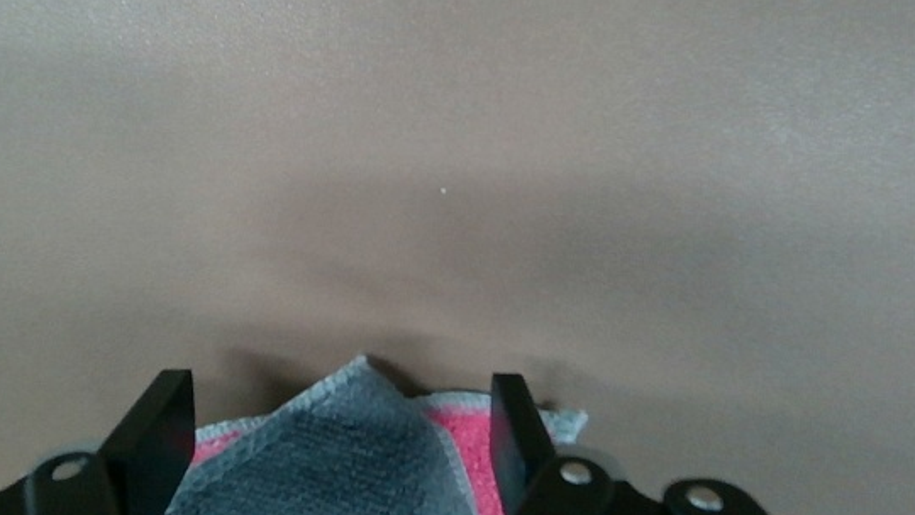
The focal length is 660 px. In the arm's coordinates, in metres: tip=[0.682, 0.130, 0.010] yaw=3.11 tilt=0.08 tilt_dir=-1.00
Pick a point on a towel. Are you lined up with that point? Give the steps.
Towel: pixel (327, 480)
Where the gripper would land: (347, 399)
Error right in the image ≈ -0.004 m
Error up in the image ≈ -0.017 m
Image right, in the arm's axes = (cos(yaw), sin(yaw)) = (cos(3.11), sin(3.11)) = (-1.000, 0.032)
Image up, in the arm's axes = (-sin(yaw), cos(yaw)) = (-0.032, -1.000)
Move = error right × image right + error up × image up = -0.004 × (-1.000, 0.032) + (-0.017) × (-0.032, -1.000) = (0.005, 0.017) m
New position = tip + move = (0.682, 0.130) + (0.005, 0.017) = (0.687, 0.147) m
Length of the move = √(0.005² + 0.017²) = 0.018 m
Lined up (within 0.02 m)? 0.018 < 0.02, so yes
